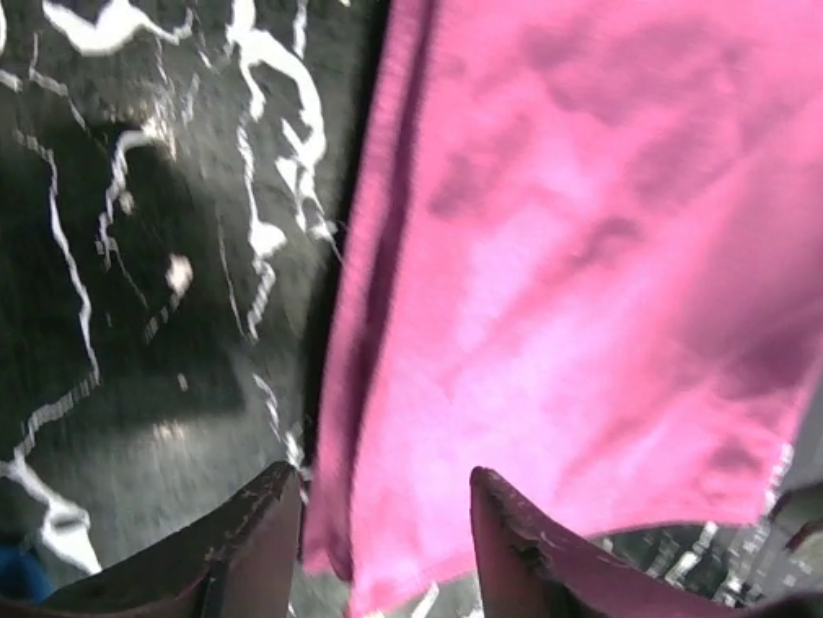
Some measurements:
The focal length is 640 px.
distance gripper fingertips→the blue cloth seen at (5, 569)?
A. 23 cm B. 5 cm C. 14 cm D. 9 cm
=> D.
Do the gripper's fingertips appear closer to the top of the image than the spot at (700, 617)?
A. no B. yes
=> B.
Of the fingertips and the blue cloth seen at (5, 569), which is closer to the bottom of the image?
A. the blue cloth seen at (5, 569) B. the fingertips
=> A.
